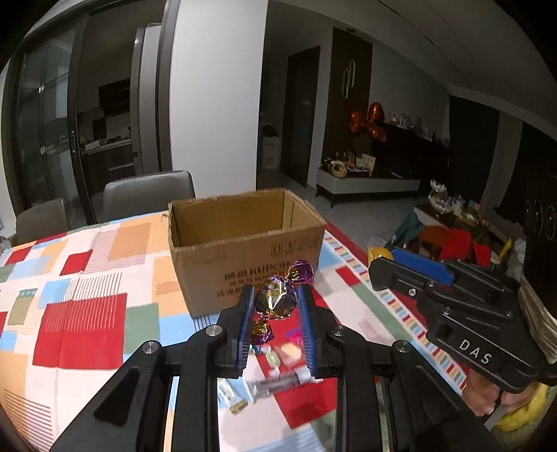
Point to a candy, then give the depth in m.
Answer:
(277, 300), 0.116 m

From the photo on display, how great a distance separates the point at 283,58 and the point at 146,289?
3.83 m

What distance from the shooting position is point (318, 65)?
2.07 metres

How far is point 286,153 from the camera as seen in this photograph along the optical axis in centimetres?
337.4

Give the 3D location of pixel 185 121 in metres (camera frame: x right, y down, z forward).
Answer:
(-0.563, -0.721, 1.113)

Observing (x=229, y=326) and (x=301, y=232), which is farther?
(x=301, y=232)

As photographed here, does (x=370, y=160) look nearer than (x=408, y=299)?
No

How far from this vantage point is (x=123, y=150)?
242.2 centimetres

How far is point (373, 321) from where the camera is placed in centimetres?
34.0

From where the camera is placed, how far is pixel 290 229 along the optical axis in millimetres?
299

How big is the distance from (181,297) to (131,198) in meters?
0.50

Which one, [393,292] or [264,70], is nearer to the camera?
[393,292]

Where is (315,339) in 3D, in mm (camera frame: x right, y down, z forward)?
(15, 40, 75)

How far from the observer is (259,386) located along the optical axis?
0.23 m

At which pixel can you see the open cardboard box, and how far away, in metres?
(244, 243), 0.277 metres

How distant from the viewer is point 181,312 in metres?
0.33

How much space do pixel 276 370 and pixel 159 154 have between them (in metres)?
1.42

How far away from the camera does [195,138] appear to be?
120.1cm

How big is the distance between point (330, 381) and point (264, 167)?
361.8cm
